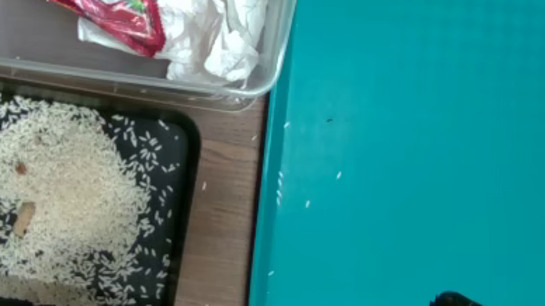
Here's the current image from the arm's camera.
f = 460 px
What's the camera depth reading for the surface at 96,253?
I'd estimate 0.363 m.
Which one is closer up, the surface at 87,23 or the surface at 495,77?
The closer one is the surface at 87,23.
Give me the depth of the surface at 475,281.
It's 0.415 m away.
Camera-to-surface at 440,87 range?
Approximately 0.407 m.
Please report the distance between the lens and the surface at 212,160.
About 0.380 m from the camera.
I'd like the distance from the camera to the surface at 417,34.
Around 0.402 m.
